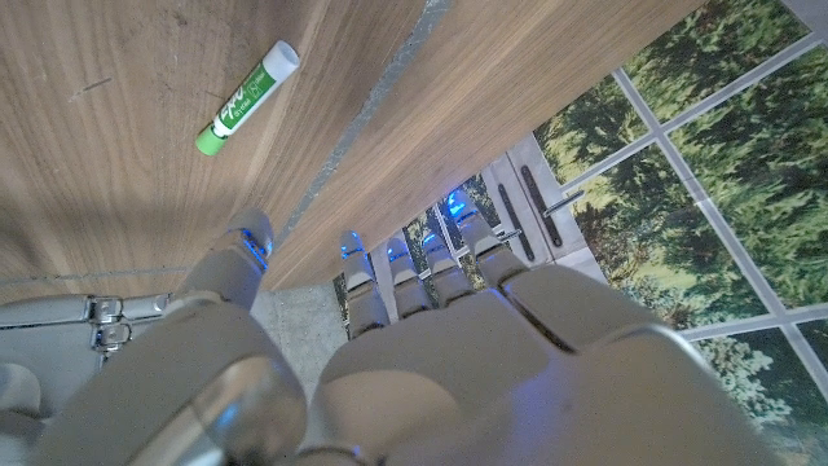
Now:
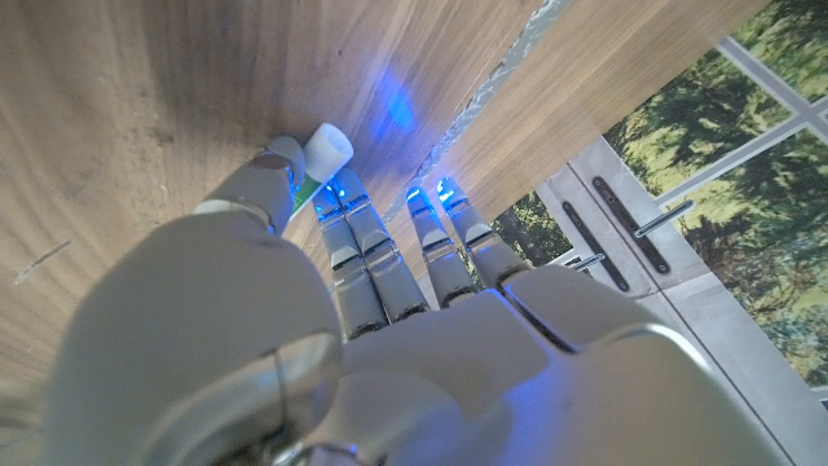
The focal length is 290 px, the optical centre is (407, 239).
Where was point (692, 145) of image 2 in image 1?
[588, 147]
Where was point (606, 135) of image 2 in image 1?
[535, 132]
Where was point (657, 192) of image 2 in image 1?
[562, 181]
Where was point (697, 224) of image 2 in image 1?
[584, 209]
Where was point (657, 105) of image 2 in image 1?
[571, 113]
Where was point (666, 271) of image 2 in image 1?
[560, 244]
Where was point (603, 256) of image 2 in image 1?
[520, 231]
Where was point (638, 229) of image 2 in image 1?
[546, 210]
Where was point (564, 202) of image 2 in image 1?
[500, 184]
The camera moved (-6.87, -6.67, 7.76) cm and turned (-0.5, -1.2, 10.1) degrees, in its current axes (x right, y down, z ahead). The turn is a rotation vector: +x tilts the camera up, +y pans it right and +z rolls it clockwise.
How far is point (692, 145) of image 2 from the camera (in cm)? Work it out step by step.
In image 1: (588, 147)
Lens distortion: small
Without the rotation = (588, 147) rotated by (0.5, 1.2, -10.1) degrees = (578, 112)
Shift in x = 578 - 692 = -114 px
Pixels from centre = 578 - 407 = 171 px
Depth = (focal length · move right - pixels from centre · move ahead) / shift = (290 · (-6.87) - 171 · 7.76) / (-114) = (-1992.3 - 1326.96) / (-114) = -3319.26 / (-114) = 29.1 cm
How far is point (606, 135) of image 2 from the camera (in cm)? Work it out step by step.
In image 1: (535, 132)
Lens distortion: small, but non-square pixels can throw off triangulation
Depth ≈ 34.8 cm
